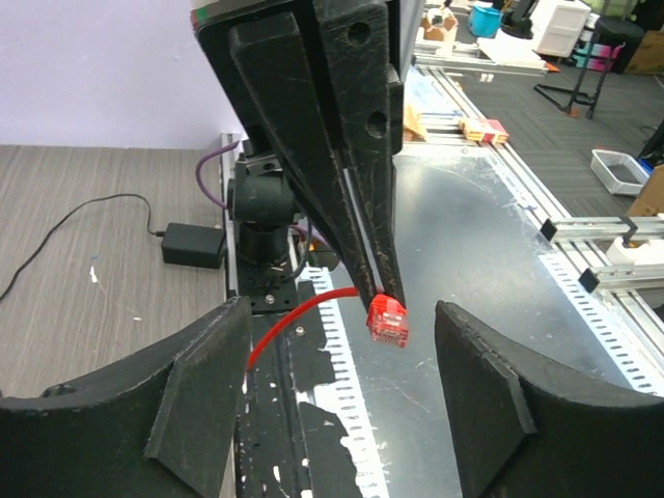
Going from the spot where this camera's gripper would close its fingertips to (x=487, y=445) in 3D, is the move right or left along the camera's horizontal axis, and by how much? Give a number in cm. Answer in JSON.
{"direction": "right", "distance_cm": 2.9}

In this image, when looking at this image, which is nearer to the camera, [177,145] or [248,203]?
[248,203]

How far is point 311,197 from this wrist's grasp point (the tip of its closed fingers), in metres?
0.048

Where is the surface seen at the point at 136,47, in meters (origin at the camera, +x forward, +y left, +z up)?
(0.667, 0.287, 0.297)

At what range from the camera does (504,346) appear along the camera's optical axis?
0.316 feet

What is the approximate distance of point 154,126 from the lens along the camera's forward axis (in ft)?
2.468

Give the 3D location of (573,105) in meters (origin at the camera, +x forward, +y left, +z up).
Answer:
(3.569, -1.969, 1.172)

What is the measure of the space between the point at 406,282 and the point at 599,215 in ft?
7.580

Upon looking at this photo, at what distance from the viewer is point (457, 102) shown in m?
1.086

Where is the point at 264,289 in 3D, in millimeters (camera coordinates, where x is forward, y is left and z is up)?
(547, 82, -50)

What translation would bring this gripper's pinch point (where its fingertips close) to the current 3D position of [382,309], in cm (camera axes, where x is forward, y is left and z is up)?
(1.2, -1.5, -0.3)

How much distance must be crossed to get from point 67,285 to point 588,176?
9.773 ft

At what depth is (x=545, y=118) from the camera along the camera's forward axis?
10.934 feet

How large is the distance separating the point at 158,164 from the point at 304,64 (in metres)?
0.636

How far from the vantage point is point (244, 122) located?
0.588ft

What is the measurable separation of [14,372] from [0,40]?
0.472m

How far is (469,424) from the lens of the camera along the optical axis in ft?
0.341

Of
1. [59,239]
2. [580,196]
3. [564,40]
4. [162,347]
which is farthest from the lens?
[564,40]

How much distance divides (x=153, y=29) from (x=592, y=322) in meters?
0.748

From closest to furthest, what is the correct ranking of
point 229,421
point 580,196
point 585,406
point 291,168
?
point 585,406 < point 229,421 < point 291,168 < point 580,196

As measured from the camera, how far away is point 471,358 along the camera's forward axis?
10.2 cm

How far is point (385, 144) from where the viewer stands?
0.541 feet

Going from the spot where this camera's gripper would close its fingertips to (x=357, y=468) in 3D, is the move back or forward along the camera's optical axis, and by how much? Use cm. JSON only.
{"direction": "forward", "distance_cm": 26.4}

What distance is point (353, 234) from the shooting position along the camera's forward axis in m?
0.176

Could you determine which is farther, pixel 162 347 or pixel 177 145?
pixel 177 145

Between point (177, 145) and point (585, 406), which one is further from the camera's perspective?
point (177, 145)

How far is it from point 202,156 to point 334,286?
1.132 ft
